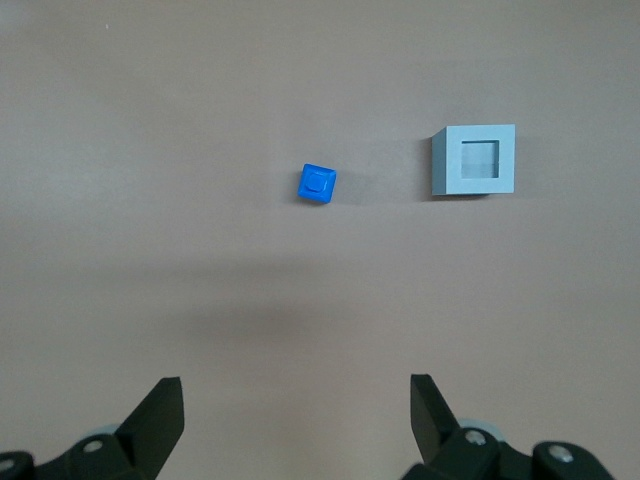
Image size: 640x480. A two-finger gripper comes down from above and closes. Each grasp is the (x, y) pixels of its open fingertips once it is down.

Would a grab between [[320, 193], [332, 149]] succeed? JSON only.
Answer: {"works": false, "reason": "finger_hits_object"}

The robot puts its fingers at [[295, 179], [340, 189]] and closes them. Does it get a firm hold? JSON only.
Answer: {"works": true}

